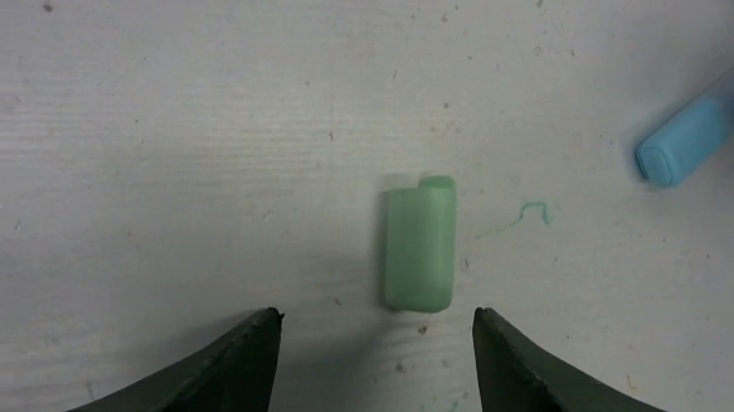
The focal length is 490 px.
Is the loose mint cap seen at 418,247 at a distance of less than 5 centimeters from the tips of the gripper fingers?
Yes.
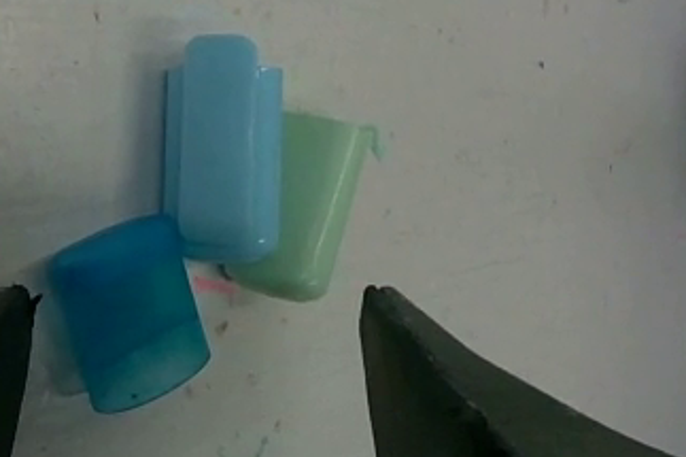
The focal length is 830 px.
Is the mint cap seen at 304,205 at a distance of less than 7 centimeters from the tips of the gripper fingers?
Yes.
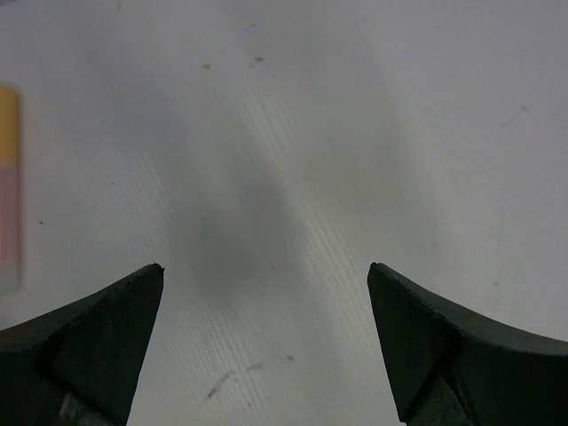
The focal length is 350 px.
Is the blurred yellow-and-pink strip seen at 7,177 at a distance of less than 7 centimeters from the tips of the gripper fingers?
No.
